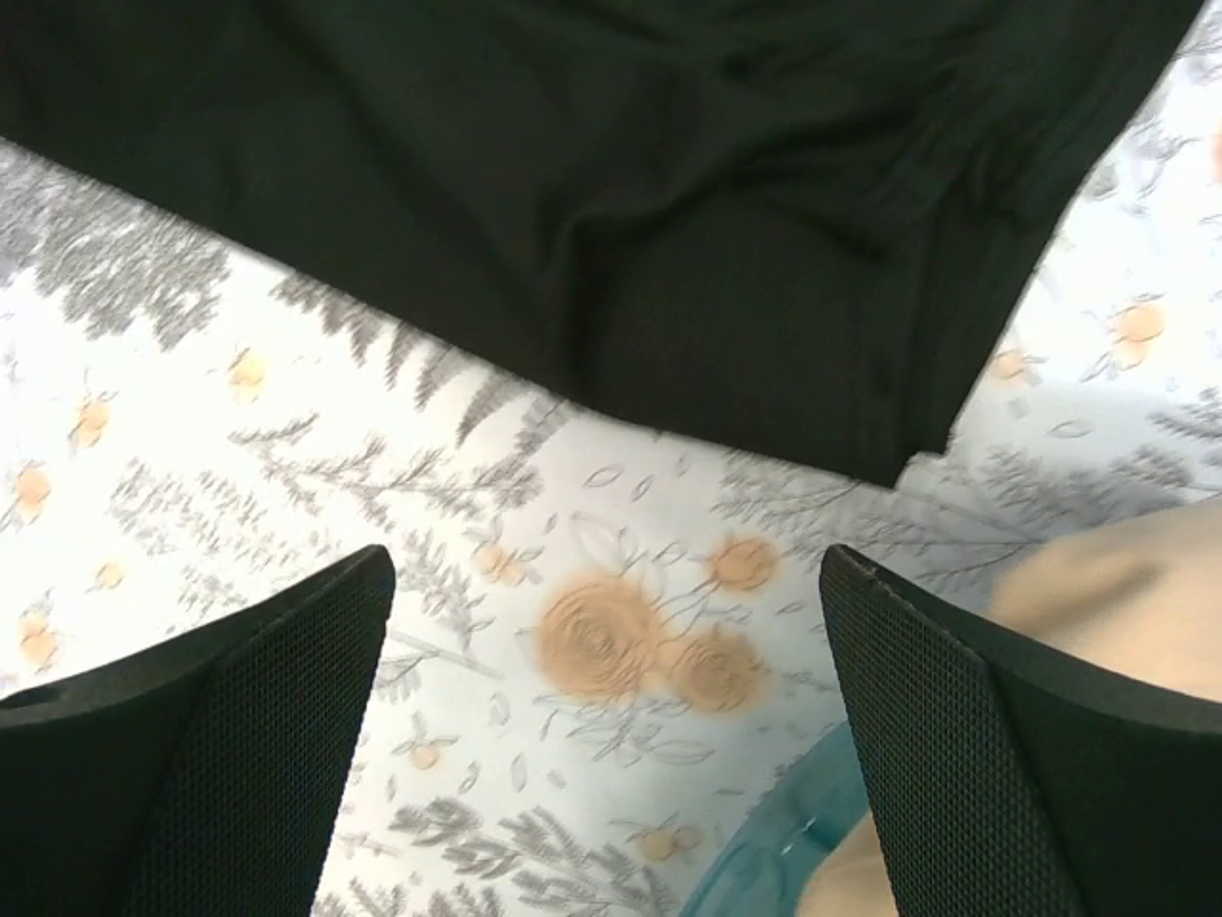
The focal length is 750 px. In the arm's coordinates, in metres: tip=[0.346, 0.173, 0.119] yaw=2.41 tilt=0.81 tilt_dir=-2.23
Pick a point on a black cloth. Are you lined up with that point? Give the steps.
Black cloth: pixel (749, 224)
Where the gripper would land if lowered straight down: (635, 503)
Error right in the image ≈ 0.037 m
Error up in the image ≈ 0.091 m
Image right, in the arm's axes = (cos(yaw), sin(yaw)) = (cos(2.41), sin(2.41)) = (-0.744, 0.668)
Image up, in the arm's axes = (-sin(yaw), cos(yaw)) = (-0.668, -0.744)
Move = error right × image right + error up × image up = 0.037 × (-0.744, 0.668) + 0.091 × (-0.668, -0.744) = (-0.088, -0.043) m
New position = tip + move = (0.346, 0.173) + (-0.088, -0.043) = (0.258, 0.130) m
Distance to move = √((-0.088)² + (-0.043)²) = 0.098 m
Lined up (within 0.02 m)? 0.098 ≥ 0.02, so no
